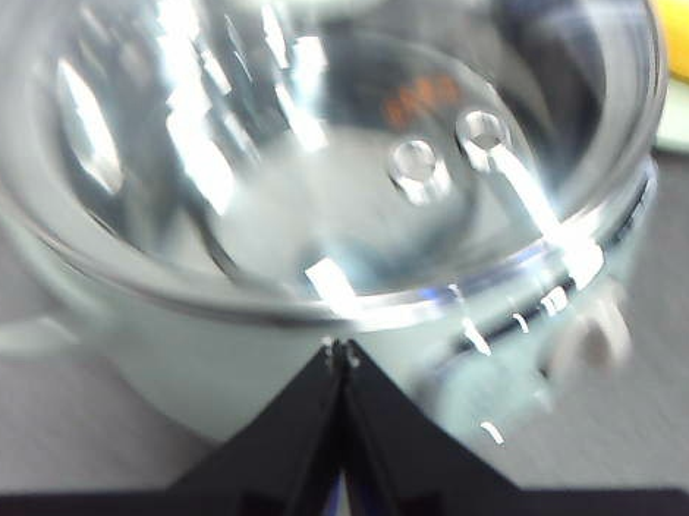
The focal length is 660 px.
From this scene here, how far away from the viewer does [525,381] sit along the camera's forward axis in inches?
10.48

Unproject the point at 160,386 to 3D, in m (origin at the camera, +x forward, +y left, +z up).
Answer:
(0.256, 0.070, -0.049)

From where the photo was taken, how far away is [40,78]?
0.244 m

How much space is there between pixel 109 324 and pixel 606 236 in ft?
0.518

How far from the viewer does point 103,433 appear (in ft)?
1.020

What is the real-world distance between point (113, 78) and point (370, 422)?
0.741 feet

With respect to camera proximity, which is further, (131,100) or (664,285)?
(664,285)

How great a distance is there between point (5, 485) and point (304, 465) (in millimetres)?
268

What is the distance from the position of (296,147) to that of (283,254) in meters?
0.061

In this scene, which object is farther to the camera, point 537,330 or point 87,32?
point 87,32

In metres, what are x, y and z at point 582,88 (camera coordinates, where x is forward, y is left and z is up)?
(0.239, -0.086, 0.061)

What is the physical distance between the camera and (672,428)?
11.88 inches

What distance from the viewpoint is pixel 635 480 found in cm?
29.1

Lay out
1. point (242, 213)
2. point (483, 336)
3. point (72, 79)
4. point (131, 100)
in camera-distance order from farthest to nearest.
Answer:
point (242, 213)
point (131, 100)
point (72, 79)
point (483, 336)

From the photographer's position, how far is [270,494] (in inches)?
2.94

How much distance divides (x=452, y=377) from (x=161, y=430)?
0.154m

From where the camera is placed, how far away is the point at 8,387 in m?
0.323

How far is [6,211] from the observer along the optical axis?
201 millimetres

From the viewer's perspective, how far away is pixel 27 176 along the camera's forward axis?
0.687ft

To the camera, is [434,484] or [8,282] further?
[8,282]

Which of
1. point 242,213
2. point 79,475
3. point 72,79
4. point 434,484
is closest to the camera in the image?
point 434,484

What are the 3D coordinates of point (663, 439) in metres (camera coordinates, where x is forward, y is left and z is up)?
(0.300, -0.140, -0.080)

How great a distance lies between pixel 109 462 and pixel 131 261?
0.495 ft
